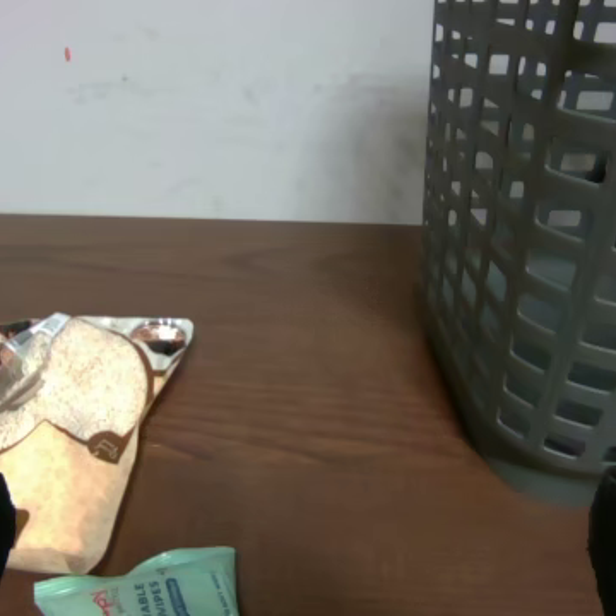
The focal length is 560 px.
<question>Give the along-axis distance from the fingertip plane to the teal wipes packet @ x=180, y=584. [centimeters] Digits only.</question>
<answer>8.3</answer>
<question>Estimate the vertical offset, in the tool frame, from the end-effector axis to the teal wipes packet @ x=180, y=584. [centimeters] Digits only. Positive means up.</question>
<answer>-12.8</answer>
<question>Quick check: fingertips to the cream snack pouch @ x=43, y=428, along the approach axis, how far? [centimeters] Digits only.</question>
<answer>17.8</answer>
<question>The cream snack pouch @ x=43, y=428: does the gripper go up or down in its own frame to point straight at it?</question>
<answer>down</answer>
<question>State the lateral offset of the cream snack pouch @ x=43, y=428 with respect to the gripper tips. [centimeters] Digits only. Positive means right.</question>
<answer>-12.9</answer>
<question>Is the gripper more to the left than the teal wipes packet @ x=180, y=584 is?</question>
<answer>No.</answer>
